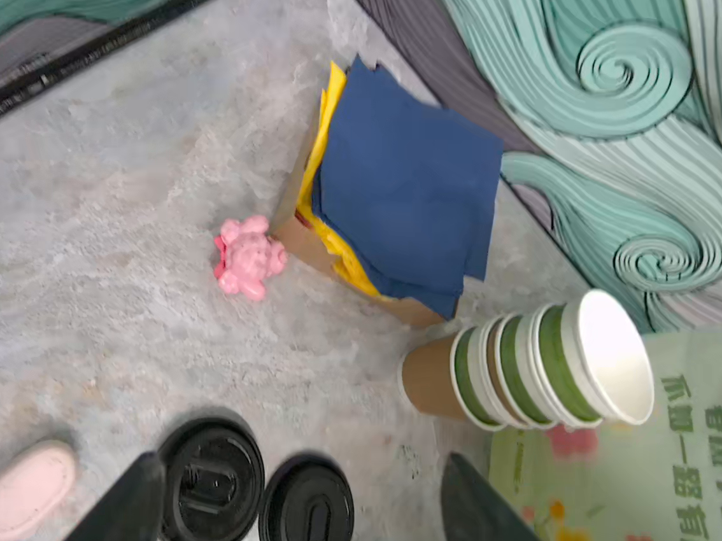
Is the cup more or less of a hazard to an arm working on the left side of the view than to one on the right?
less
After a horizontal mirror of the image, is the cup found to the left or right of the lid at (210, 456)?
left
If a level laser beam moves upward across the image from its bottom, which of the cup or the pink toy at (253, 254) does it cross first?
the cup
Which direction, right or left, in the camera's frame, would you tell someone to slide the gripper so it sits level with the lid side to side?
left
